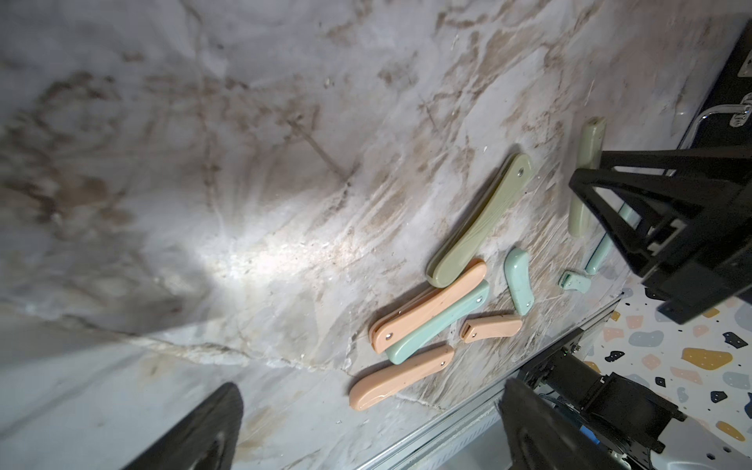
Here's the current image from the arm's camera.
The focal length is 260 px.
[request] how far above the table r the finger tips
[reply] The drop is 5.5 cm.
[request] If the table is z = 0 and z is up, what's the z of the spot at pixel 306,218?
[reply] Its height is 0.0 cm.
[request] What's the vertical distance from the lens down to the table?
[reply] It's 10.5 cm up.
